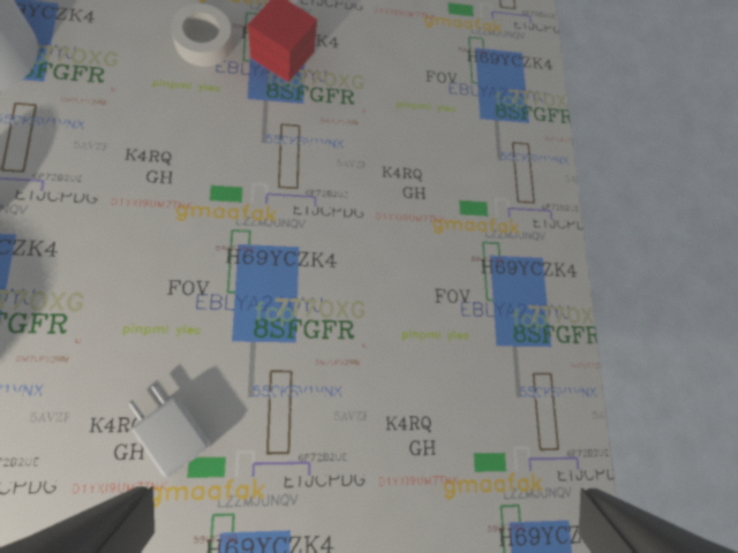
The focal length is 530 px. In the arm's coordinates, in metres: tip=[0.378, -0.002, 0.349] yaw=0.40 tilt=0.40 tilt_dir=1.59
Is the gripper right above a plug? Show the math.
Plug: at (168, 434)
Where the gripper would land: (309, 454)
Error right in the picture ≈ -0.101 m
Error up in the picture ≈ 0.015 m
Picture right, in the arm's axes = (cos(yaw), sin(yaw)) = (cos(0.40), sin(0.40)) = (0.921, 0.389)
Picture up, in the arm's axes = (-sin(yaw), cos(yaw)) = (-0.389, 0.921)
Move = error right * picture right + error up * picture up = -0.101 * (0.921, 0.389) + 0.015 * (-0.389, 0.921) = (-0.099, -0.025) m
Goal = tip + move = (0.378, -0.002) + (-0.099, -0.025) = (0.279, -0.027) m
Length of the move = sqrt((-0.099)^2 + (-0.025)^2) = 0.102 m
Lined up (within 0.02 m)? 0.102 >= 0.02, so no
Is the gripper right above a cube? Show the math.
Cube: at (281, 37)
Where the gripper would land: (309, 454)
Error right in the picture ≈ -0.037 m
Error up in the picture ≈ 0.340 m
Picture right, in the arm's axes = (cos(yaw), sin(yaw)) = (cos(0.40), sin(0.40)) = (0.921, 0.389)
Picture up, in the arm's axes = (-sin(yaw), cos(yaw)) = (-0.389, 0.921)
Move = error right * picture right + error up * picture up = -0.037 * (0.921, 0.389) + 0.340 * (-0.389, 0.921) = (-0.166, 0.299) m
Goal = tip + move = (0.378, -0.002) + (-0.166, 0.299) = (0.212, 0.297) m
Length of the move = sqrt((-0.166)^2 + 0.299^2) = 0.342 m
Lined up (within 0.02 m)? 0.342 >= 0.02, so no
